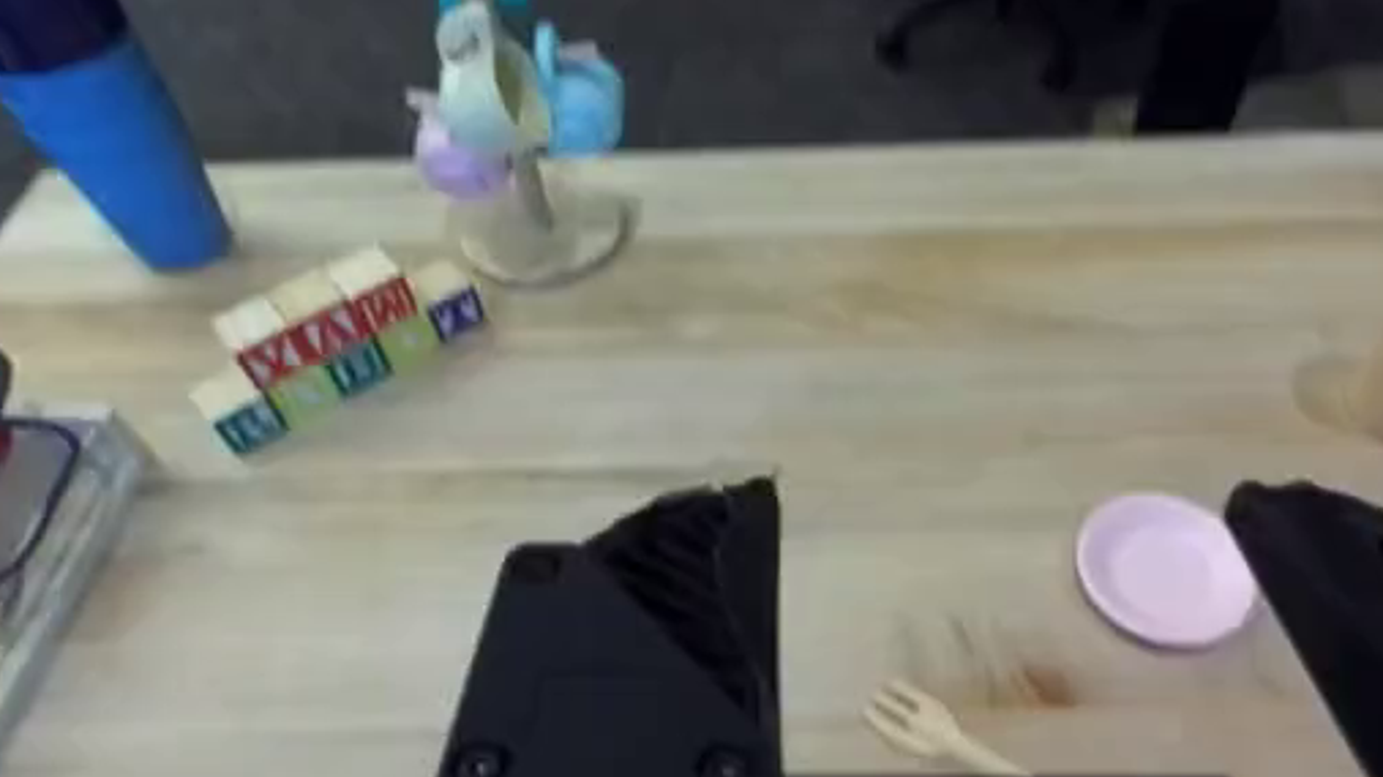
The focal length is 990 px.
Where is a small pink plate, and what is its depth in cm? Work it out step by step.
Location: (1166, 579)
Endpoints: (1127, 498), (1201, 647)
Apparent span = √((1201 − 1127)² + (647 − 498)²) = 166 px
Actual span ≈ 7.7 cm
Depth = focal length × actual span / apparent span = 990 × 7.7 / 166 = 45.9 cm
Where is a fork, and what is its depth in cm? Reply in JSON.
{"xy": [912, 721], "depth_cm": 42.2}
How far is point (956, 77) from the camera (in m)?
2.278
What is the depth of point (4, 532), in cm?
46.1
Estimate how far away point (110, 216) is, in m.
0.578
